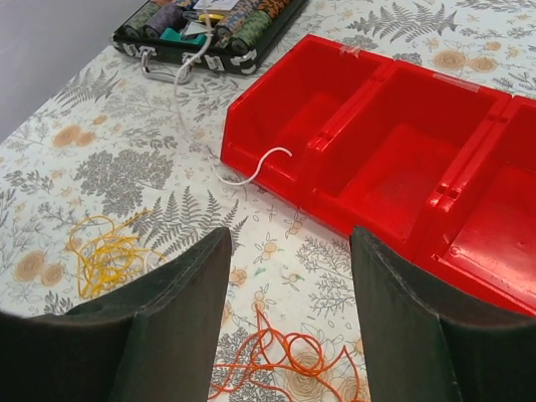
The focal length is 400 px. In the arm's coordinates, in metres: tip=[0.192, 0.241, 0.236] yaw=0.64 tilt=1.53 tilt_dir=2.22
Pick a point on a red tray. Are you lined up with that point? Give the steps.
Red tray: pixel (428, 169)
Spot straight below the gripper: (358, 371)
Gap right in the picture ≈ 0.091 m
Gap up in the picture ≈ 0.192 m
Picture right, in the arm's axes = (cos(yaw), sin(yaw)) = (cos(0.64), sin(0.64)) = (0.802, 0.597)
Picture up, in the arm's axes = (-sin(yaw), cos(yaw)) = (-0.597, 0.802)
Move = gap right × picture right + gap up × picture up = 0.091 × (0.802, 0.597) + 0.192 × (-0.597, 0.802) = (-0.042, 0.208) m
Target = tip + move = (0.192, 0.241) + (-0.042, 0.208) = (0.150, 0.449) m
Distance to move = √((-0.042)² + 0.208²) = 0.212 m
Lined up (within 0.02 m)? 0.212 ≥ 0.02, so no
